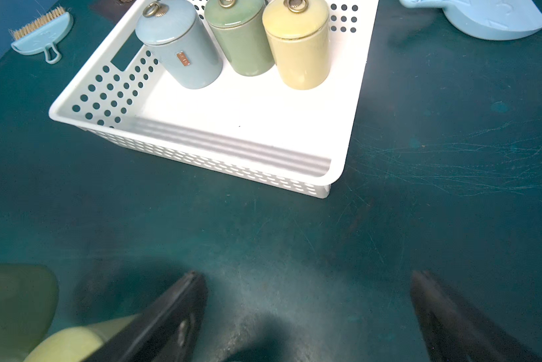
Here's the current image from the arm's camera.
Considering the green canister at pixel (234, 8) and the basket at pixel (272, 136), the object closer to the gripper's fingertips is the basket.
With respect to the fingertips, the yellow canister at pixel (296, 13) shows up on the left side of the frame.
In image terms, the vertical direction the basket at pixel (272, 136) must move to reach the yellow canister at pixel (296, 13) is up.
